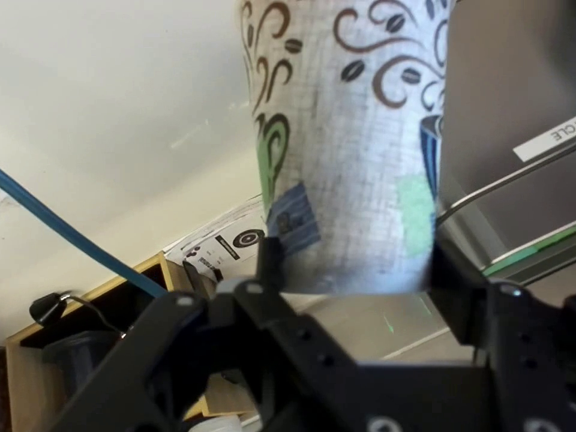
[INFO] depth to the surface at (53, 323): 53.8 cm
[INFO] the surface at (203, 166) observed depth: 44.1 cm
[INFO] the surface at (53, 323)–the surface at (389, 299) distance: 42.3 cm
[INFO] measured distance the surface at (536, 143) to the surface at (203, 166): 28.9 cm
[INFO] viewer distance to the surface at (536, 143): 32.1 cm
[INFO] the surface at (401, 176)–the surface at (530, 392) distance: 8.1 cm
